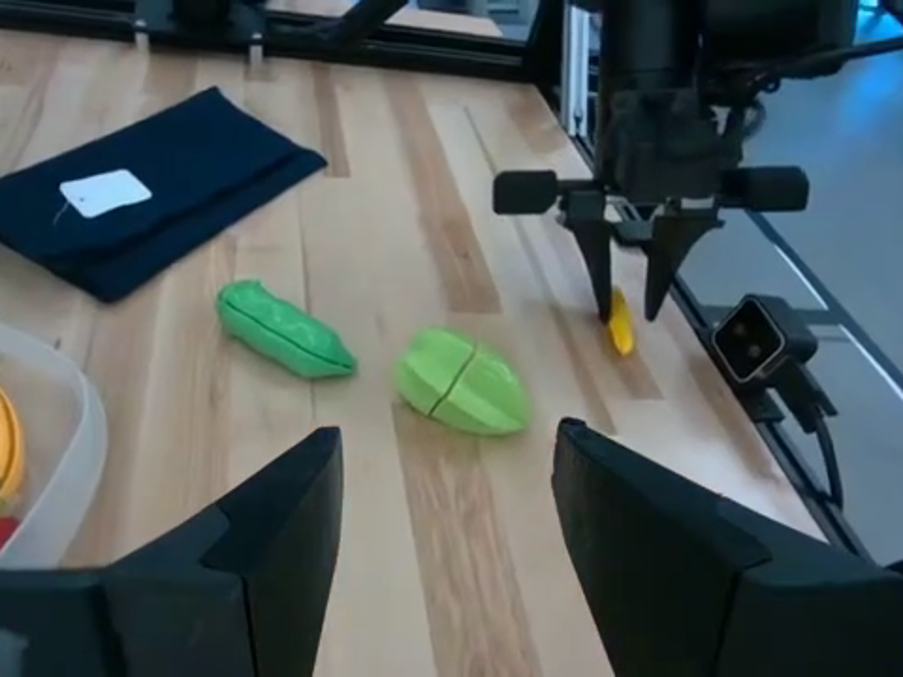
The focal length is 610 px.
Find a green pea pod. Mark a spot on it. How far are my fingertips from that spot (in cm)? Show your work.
Where the fingertips would meet: at (444, 451), depth: about 11.0 cm
Green pea pod: at (262, 318), depth: about 34.0 cm
Ahead = object depth - fingertip depth = 34.0 - 11.0 = 23.0 cm
Right of the fingertips: about -8.0 cm
Down from the fingertips: about -3.4 cm
Distance = sqrt(ahead^2 + right^2 + down^2) = sqrt(23.0^2 + (-8.0)^2 + (-3.4)^2) = 24.6 cm
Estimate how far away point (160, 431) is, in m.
0.309
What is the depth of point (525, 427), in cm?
35.1
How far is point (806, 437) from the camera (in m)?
0.379
